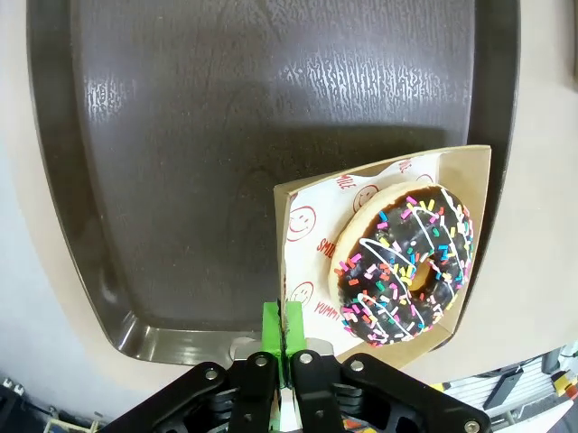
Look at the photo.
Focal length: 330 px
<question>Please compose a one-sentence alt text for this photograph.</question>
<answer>A robotic gripper holds the edge of an open carton containing a chocolate-iced doughnut with colourful sprinkles, over a dark tray.</answer>
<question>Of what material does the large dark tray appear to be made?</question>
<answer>The large dark tray appears to be made of metal.</answer>
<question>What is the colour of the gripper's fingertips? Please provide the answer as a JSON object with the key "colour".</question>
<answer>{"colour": "green"}</answer>
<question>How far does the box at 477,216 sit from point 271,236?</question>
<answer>12.9 cm</answer>
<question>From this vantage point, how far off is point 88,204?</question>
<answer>19.4 cm</answer>
